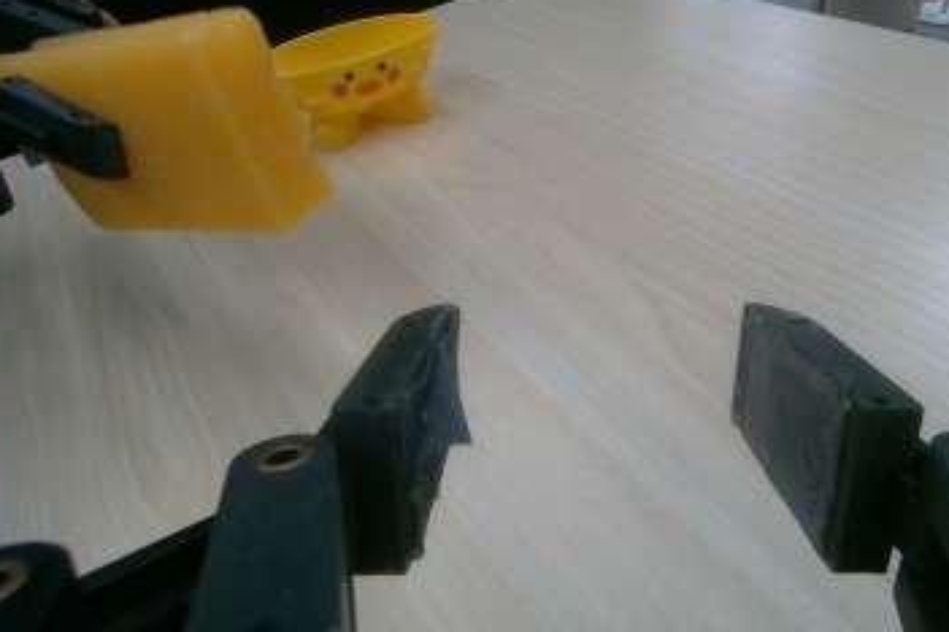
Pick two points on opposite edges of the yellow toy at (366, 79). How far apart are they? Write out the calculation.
Real size ≈ 7.0 cm
Endpoints: (348, 24), (380, 119)
Size in pixels = √((380 − 348)² + (119 − 24)²) = 100 px
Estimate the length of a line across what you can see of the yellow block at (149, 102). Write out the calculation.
Real size ≈ 7.1 cm
Endpoints: (136, 26), (172, 228)
Size in pixels = √((172 − 136)² + (228 − 26)²) = 205 px
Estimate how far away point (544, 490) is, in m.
0.206
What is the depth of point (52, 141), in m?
0.200
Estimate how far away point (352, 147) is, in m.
0.394
